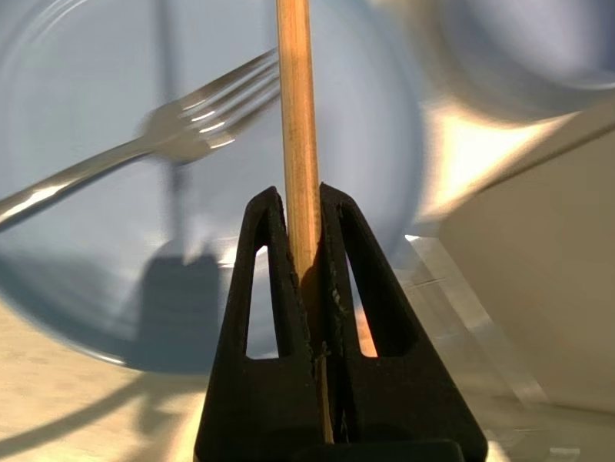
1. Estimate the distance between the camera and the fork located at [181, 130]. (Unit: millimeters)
Looks like 215 millimetres.
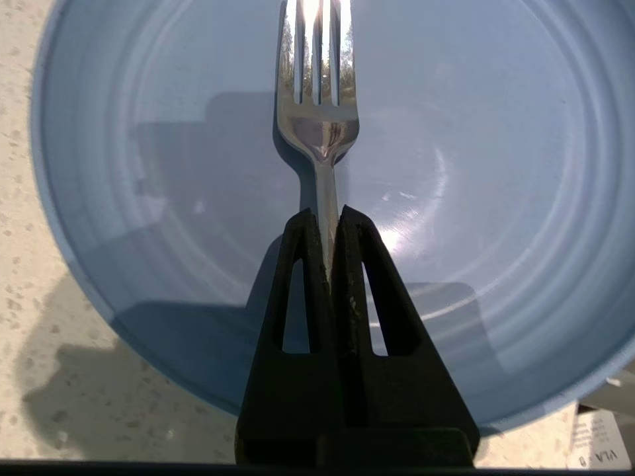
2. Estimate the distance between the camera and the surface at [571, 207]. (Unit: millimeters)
Looks like 150 millimetres.
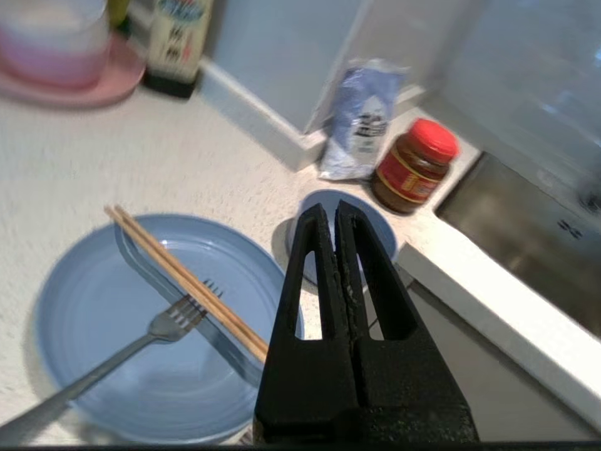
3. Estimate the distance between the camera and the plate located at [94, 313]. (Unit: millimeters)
Looks like 295 millimetres.
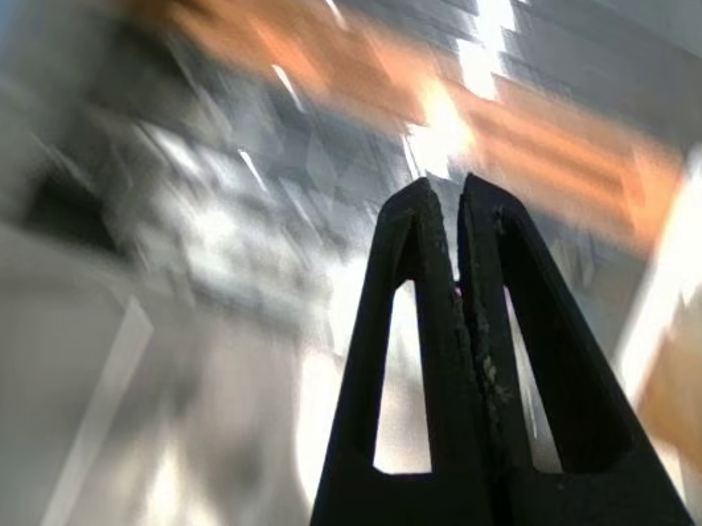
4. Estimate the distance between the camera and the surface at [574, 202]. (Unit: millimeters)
Looks like 461 millimetres.
